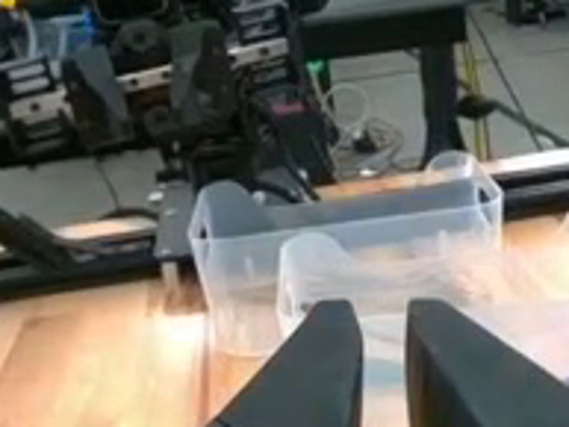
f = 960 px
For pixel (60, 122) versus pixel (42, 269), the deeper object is pixel (42, 269).
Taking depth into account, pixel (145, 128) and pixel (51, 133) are 5.8 centimetres apart.
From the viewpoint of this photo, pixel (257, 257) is 57.6 centimetres away.
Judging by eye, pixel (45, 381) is 60.8 centimetres from the camera.
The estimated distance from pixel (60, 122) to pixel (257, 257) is 15.0 centimetres.
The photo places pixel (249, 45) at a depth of 59.9 centimetres.
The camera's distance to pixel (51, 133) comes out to 59.8 centimetres.
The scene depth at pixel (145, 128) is 60.8 centimetres.
